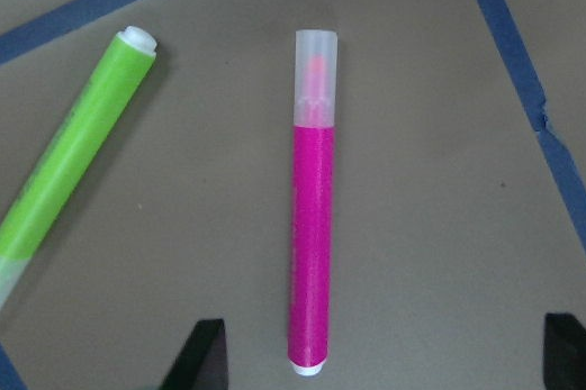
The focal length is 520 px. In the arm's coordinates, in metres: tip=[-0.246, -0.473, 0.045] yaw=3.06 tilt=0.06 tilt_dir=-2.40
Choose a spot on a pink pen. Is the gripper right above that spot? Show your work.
Pink pen: at (316, 45)
Where the gripper would land: (368, 275)
Offset right in the picture ≈ -0.018 m
Offset up in the picture ≈ 0.090 m
Picture right, in the arm's axes = (cos(yaw), sin(yaw)) = (cos(3.06), sin(3.06)) = (-0.997, 0.082)
Picture up, in the arm's axes = (-sin(yaw), cos(yaw)) = (-0.082, -0.997)
Move = offset right × picture right + offset up × picture up = -0.018 × (-0.997, 0.082) + 0.090 × (-0.082, -0.997) = (0.011, -0.091) m
Target = tip + move = (-0.246, -0.473) + (0.011, -0.091) = (-0.235, -0.564) m
Length of the move = √(0.011² + (-0.091)²) = 0.092 m
Lined up (within 0.02 m)? 0.092 ≥ 0.02, so no
